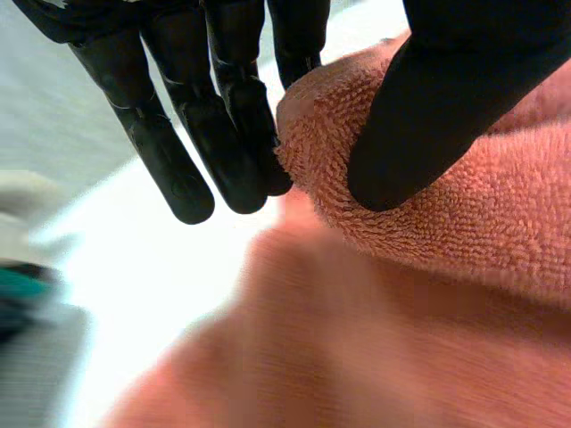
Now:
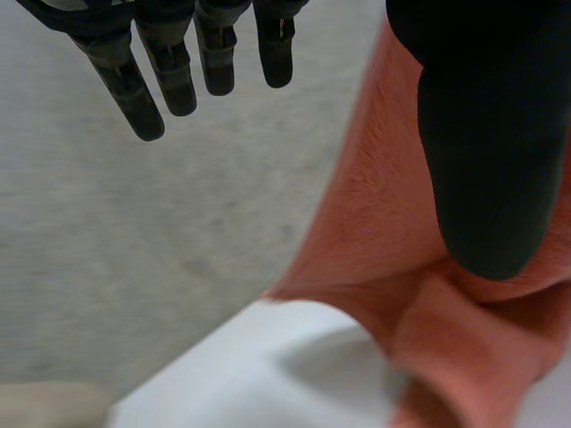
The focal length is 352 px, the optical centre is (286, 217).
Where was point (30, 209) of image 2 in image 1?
out of view
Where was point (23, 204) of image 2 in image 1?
out of view
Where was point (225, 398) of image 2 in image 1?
[156, 185]
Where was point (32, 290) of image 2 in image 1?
out of view
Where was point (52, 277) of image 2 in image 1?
out of view
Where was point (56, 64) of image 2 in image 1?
out of view
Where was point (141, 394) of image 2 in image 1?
[81, 203]
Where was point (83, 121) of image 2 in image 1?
out of view
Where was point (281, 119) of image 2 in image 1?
out of view
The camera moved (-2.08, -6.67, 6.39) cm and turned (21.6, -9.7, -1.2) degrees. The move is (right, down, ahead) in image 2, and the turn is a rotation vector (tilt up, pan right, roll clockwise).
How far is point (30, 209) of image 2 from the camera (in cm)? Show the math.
In image 1: out of view, so can't triangulate
Depth by eye: about 46.3 cm
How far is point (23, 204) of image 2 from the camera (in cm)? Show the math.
In image 1: out of view, so can't triangulate
Depth by eye: about 46.0 cm
